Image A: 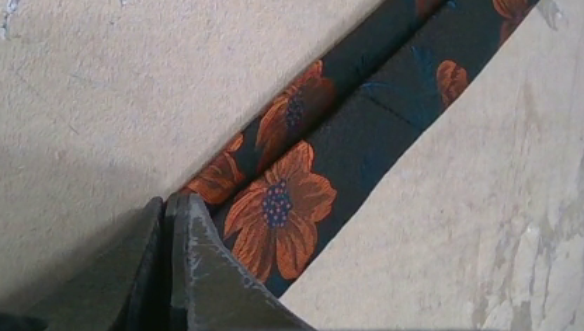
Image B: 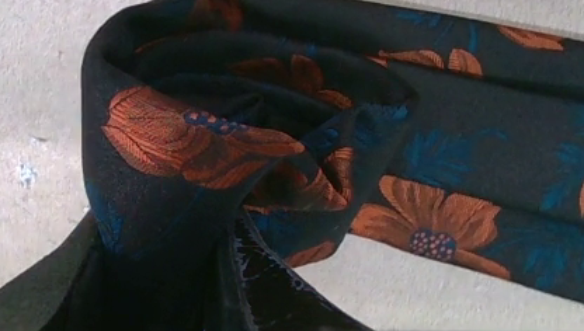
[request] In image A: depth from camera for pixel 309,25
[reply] roughly 194 millimeters
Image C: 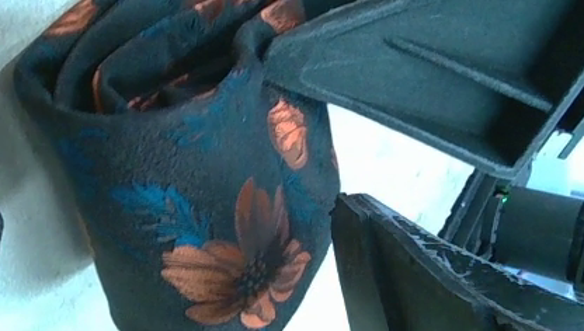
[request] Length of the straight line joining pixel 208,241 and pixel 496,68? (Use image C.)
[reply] roughly 98 millimeters
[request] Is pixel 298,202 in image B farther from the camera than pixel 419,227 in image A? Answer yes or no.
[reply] no
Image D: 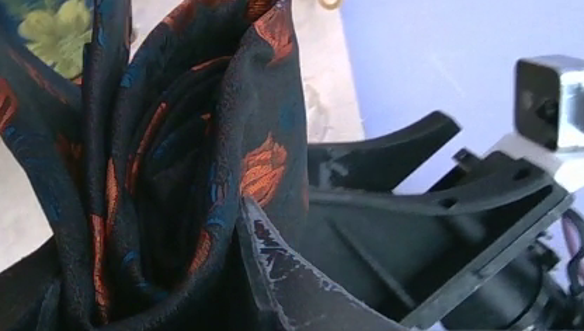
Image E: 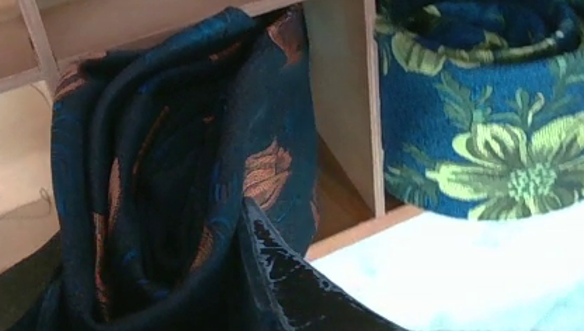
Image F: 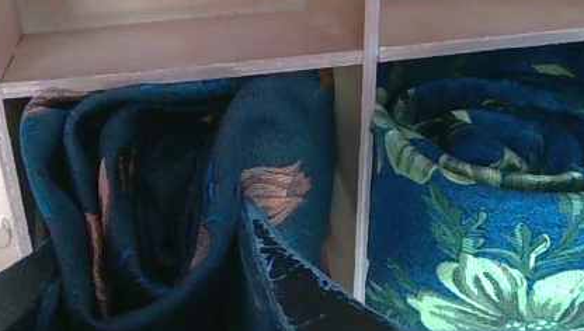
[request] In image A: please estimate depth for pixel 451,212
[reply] roughly 266 millimeters
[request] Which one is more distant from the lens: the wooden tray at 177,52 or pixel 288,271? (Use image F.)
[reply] the wooden tray at 177,52
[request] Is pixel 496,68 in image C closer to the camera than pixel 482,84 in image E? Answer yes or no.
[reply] no
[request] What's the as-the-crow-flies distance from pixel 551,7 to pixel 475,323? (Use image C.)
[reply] roughly 114 millimeters
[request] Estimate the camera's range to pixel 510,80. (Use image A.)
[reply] roughly 306 millimeters
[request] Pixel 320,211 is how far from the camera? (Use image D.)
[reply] roughly 257 millimeters
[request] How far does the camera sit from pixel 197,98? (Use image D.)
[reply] roughly 139 millimeters
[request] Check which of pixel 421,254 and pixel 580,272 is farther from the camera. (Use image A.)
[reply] pixel 580,272
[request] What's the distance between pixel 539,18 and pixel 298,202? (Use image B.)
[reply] roughly 87 millimeters
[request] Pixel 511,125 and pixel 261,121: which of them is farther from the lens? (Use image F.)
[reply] pixel 511,125
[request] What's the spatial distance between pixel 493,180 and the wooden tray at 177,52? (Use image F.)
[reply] roughly 76 millimeters
